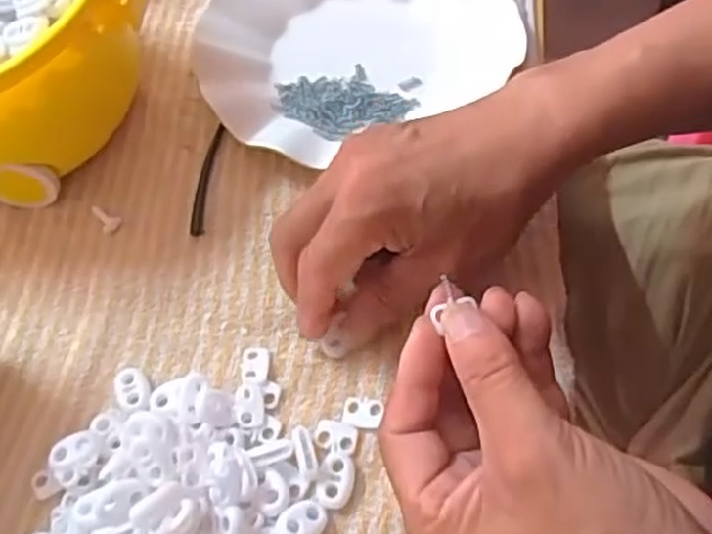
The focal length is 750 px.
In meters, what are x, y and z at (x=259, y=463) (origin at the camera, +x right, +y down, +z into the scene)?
(-0.041, 0.080, 0.328)

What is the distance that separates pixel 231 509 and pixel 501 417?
0.402ft

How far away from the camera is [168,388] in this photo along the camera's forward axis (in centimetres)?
35.1

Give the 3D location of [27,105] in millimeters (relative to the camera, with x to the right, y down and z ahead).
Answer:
(-157, -78, 345)

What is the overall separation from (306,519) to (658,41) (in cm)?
25.4

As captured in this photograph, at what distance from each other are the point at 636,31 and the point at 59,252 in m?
0.310

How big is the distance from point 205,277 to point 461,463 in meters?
0.161

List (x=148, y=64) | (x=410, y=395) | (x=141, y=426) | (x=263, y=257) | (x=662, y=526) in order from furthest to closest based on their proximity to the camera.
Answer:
1. (x=148, y=64)
2. (x=263, y=257)
3. (x=141, y=426)
4. (x=410, y=395)
5. (x=662, y=526)

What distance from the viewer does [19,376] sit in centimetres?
36.6

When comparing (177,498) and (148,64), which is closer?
(177,498)

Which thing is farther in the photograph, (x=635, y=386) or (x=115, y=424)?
(x=635, y=386)

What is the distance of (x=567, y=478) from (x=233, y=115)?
0.254 meters

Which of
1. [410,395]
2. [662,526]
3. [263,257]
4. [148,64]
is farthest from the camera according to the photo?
[148,64]

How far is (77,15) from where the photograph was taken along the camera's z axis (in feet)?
1.094

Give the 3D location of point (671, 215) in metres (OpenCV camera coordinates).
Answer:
(0.178, -0.031, 0.434)

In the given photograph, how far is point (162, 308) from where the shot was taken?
1.234ft

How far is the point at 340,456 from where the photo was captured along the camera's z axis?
334 mm

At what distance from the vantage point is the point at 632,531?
0.763ft

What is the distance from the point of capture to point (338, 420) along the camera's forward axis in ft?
1.129

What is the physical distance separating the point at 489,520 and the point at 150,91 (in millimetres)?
309

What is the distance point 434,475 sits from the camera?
0.902ft

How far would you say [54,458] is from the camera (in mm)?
328

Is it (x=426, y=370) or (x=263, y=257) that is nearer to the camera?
(x=426, y=370)
